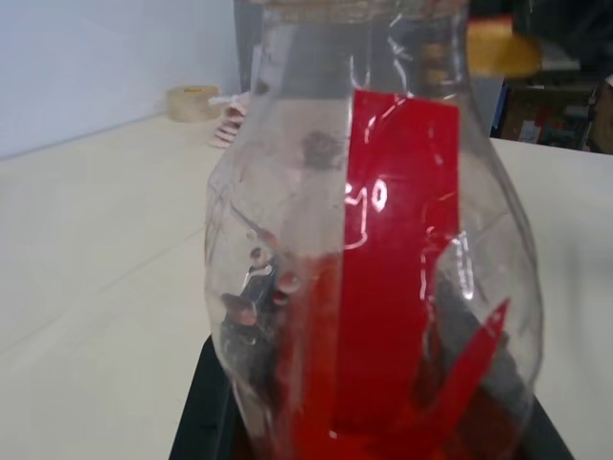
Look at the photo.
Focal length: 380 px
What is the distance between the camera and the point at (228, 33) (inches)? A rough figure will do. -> 37 inches.
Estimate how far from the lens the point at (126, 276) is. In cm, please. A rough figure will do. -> Approximately 34 centimeters.
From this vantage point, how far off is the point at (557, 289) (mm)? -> Its depth is about 306 millimeters.
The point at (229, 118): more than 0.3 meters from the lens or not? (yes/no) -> Yes
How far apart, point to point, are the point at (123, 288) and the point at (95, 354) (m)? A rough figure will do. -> Just about 0.07 meters.
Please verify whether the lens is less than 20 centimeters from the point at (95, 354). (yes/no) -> No
